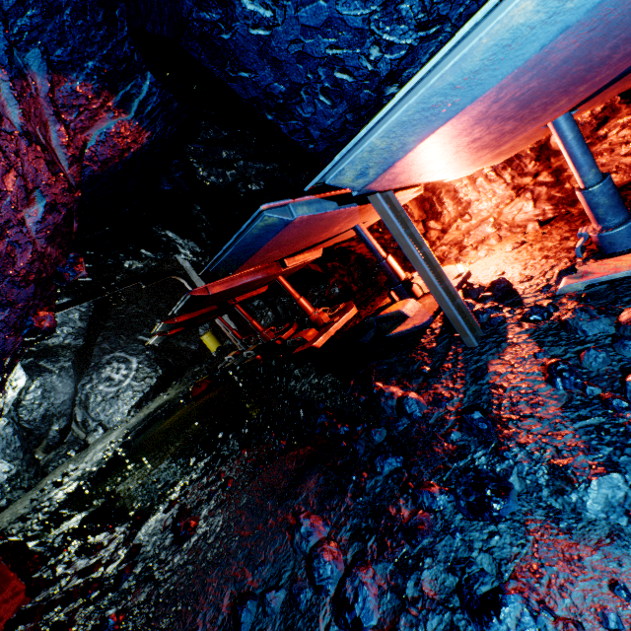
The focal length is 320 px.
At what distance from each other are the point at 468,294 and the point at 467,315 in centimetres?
102

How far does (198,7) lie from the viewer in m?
1.20

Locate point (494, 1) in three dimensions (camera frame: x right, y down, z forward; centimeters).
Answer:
(63, -111, 112)

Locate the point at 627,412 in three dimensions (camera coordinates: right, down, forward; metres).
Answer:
(1.77, 0.55, 1.79)

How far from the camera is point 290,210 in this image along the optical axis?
3.07m

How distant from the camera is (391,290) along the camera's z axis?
5219 mm

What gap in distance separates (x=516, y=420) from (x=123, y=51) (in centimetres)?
329

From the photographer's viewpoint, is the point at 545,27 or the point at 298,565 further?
the point at 298,565

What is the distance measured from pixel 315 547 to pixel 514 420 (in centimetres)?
161

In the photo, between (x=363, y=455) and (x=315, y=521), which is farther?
(x=363, y=455)

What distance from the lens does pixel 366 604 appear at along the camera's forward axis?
1.73m

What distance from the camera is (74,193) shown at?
5.86 feet

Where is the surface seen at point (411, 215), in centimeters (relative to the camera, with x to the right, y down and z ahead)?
(201, -209, 659)

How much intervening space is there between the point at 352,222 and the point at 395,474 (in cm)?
320

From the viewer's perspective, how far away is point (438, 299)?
120 inches

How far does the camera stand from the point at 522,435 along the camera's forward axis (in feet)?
6.74

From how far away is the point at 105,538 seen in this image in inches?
176

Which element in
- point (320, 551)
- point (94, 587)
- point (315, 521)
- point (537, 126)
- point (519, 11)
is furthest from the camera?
point (94, 587)

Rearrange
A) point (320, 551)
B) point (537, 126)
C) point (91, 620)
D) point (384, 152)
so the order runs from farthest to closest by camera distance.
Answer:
point (91, 620)
point (537, 126)
point (320, 551)
point (384, 152)

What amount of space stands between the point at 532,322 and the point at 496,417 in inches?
44.4

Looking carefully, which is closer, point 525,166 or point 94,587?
point 94,587

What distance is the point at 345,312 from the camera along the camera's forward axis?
23.3ft

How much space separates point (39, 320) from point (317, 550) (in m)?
2.20
